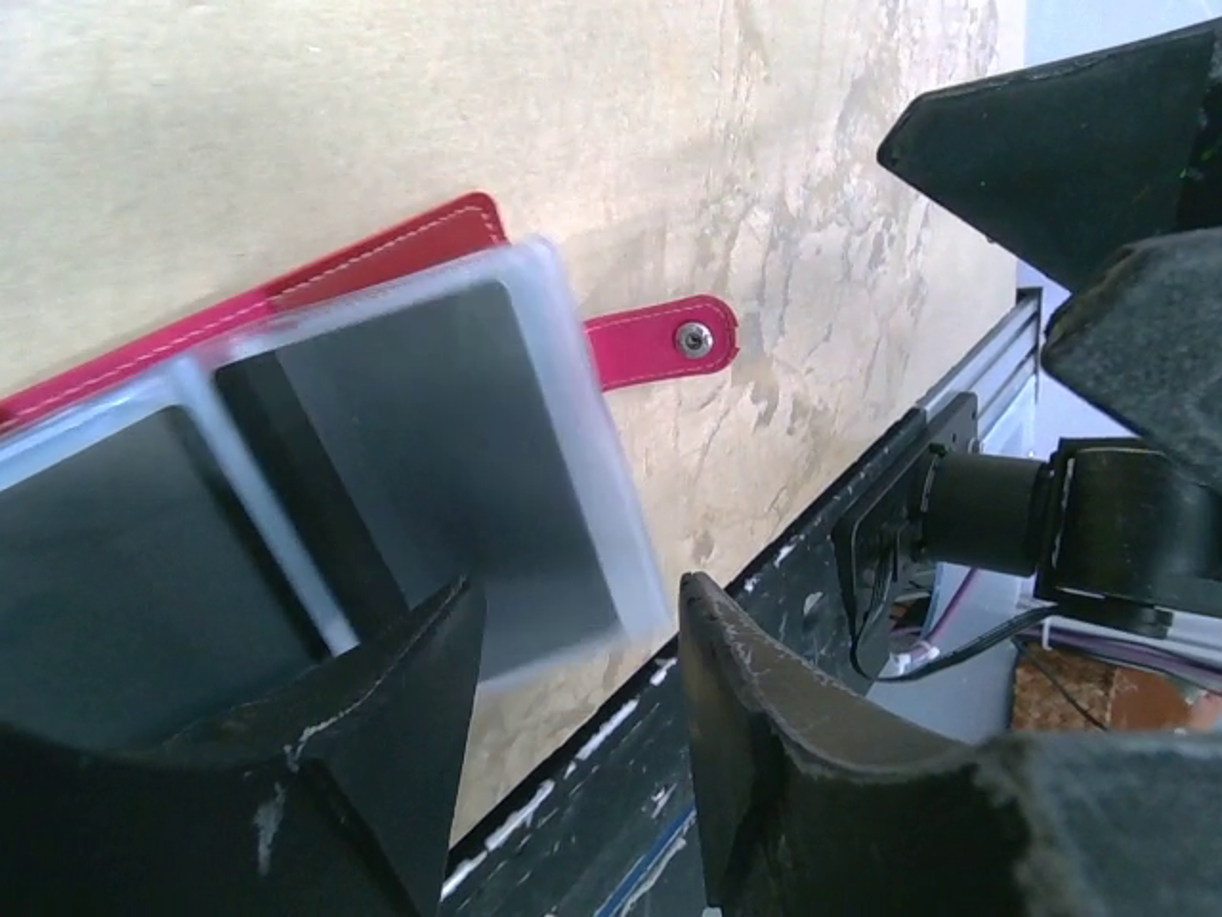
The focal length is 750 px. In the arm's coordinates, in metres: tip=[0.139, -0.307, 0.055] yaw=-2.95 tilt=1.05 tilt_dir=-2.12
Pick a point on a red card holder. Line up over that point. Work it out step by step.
Red card holder: at (676, 339)
Going straight down, the gripper lands at: (523, 575)
Error right in the image ≈ 0.058 m
Error up in the image ≈ 0.051 m
Image right, in the arm's axes = (cos(yaw), sin(yaw)) = (cos(-2.95), sin(-2.95)) = (-0.982, -0.190)
Image up, in the arm's axes = (-sin(yaw), cos(yaw)) = (0.190, -0.982)
Move = error right · image right + error up · image up = 0.058 · (-0.982, -0.190) + 0.051 · (0.190, -0.982) = (-0.047, -0.061) m
Target = tip + move = (0.139, -0.307) + (-0.047, -0.061) = (0.092, -0.368) m
Distance to move = √((-0.047)² + (-0.061)²) = 0.077 m
Lined up to begin with (within 0.02 m)? 0.077 ≥ 0.02, so no
